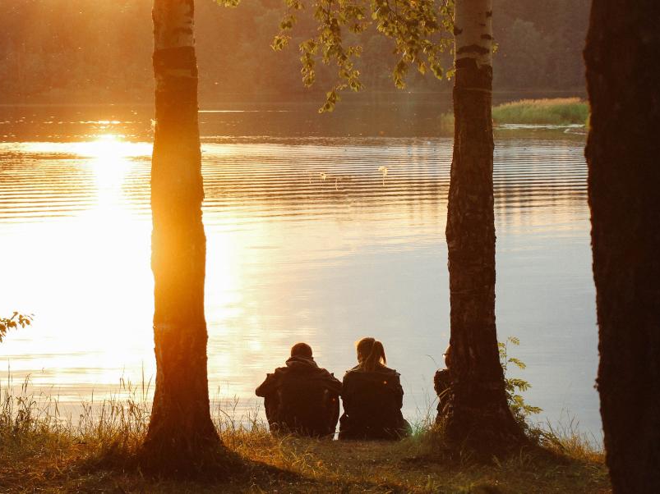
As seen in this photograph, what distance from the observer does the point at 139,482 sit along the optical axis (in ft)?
46.3

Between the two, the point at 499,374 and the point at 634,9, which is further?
the point at 499,374

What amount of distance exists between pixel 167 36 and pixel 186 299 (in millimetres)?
1859

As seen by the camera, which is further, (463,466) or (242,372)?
(242,372)

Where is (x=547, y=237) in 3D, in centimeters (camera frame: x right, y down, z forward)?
(537, -23, 5279)

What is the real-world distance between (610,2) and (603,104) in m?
0.42

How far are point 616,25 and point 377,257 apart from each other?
1557 inches

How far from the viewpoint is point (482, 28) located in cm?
1688

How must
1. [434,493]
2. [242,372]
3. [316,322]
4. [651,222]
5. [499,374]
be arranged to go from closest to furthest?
[651,222], [434,493], [499,374], [242,372], [316,322]

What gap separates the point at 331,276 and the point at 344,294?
3673mm

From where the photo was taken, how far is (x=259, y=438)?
1787 centimetres

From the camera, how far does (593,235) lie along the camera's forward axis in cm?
881

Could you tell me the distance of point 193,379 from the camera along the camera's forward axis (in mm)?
14731

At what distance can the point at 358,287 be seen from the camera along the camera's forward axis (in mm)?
41105

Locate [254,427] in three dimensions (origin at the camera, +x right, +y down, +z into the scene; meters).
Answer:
(-0.67, 1.60, 18.90)

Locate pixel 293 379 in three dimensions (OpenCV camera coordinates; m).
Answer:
(-0.33, 1.20, 19.34)

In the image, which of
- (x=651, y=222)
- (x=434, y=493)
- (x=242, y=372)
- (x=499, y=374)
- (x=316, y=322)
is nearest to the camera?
(x=651, y=222)

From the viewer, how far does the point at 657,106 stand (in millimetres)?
8385

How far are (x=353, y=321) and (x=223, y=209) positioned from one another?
30550 millimetres

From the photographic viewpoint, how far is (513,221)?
58916mm

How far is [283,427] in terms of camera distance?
19.4 metres

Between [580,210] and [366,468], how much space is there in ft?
158

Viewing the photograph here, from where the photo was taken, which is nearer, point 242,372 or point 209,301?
point 242,372
